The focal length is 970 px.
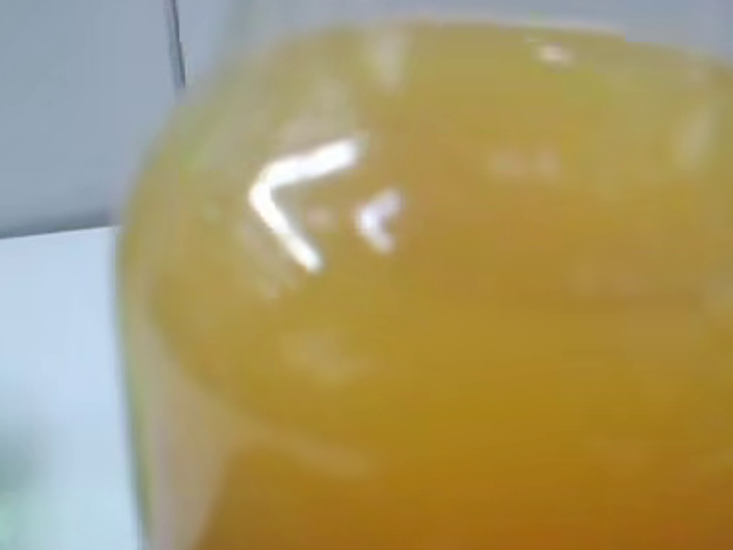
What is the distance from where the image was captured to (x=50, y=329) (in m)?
0.293

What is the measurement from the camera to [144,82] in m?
0.334

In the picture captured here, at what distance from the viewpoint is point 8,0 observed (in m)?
0.311

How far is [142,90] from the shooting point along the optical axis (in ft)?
1.099

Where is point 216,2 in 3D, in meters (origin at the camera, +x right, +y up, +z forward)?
(-0.049, 0.089, 0.327)

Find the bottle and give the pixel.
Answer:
(496, 411)

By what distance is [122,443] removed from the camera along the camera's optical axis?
9.90 inches

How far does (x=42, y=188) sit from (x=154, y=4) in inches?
2.88

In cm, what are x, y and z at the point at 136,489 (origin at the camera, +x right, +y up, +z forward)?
(-5.4, -5.1, 23.5)

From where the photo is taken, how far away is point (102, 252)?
32.9 cm

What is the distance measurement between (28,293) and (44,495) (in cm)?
9.0

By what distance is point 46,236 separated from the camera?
1.105 feet

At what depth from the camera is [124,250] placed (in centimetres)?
31.6
